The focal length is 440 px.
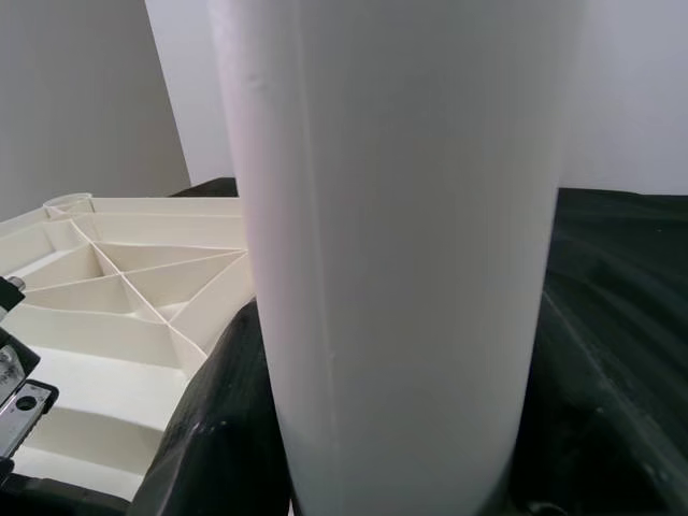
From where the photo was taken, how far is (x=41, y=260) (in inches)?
16.26

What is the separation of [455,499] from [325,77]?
0.180 ft

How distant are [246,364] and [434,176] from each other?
0.04 metres

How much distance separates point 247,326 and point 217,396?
1.3 centimetres

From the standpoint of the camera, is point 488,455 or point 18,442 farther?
point 18,442

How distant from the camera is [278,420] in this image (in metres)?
0.06

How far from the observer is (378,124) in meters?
0.05

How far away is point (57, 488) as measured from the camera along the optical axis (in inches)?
5.91

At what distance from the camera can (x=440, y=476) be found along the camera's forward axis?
56mm

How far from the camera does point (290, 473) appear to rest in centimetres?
6.3

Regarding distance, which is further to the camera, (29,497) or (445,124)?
(29,497)

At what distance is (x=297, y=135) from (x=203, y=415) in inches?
1.45

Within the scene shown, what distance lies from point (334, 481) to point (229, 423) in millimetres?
16

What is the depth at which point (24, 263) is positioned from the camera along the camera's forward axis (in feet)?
1.30

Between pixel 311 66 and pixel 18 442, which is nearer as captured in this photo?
pixel 311 66

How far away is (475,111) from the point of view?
0.05 metres

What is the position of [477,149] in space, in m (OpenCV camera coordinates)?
(0.015, -0.011, 0.048)

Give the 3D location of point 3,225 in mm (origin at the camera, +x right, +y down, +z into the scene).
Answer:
(-318, -26, 405)

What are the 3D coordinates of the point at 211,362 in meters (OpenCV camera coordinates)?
(-0.020, 0.016, 0.065)

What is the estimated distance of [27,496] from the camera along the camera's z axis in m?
0.14

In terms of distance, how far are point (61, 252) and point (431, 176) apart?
0.49 metres
